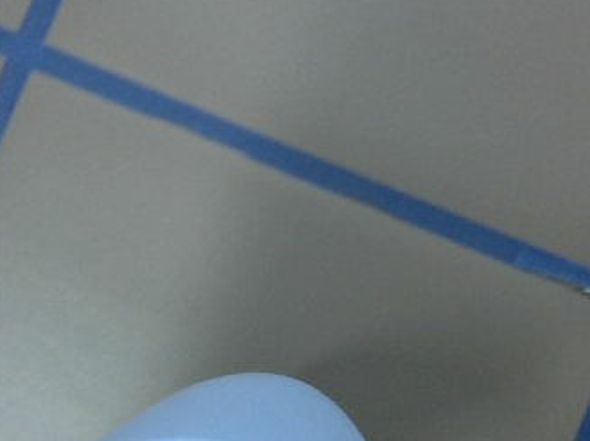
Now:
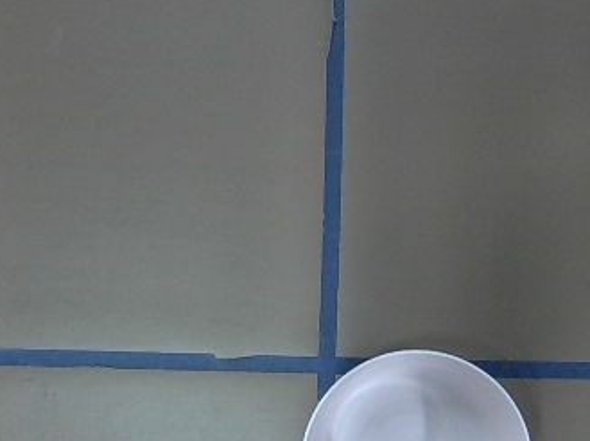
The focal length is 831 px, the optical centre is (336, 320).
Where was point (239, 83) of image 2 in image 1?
out of view
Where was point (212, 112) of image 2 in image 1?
out of view
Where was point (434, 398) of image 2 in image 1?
out of view
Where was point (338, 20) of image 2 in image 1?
out of view
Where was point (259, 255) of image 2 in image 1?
out of view
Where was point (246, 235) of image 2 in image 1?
out of view
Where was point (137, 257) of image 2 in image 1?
out of view
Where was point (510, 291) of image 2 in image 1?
out of view
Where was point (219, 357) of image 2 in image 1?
out of view
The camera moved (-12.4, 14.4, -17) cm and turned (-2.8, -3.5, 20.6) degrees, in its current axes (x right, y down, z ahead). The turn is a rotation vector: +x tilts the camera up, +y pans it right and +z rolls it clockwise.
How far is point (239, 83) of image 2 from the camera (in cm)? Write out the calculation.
In image 1: out of view, so can't triangulate
Estimated depth ≈ 47.3 cm
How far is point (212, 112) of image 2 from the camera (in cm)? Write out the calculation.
In image 1: out of view, so can't triangulate
Estimated depth ≈ 47.3 cm
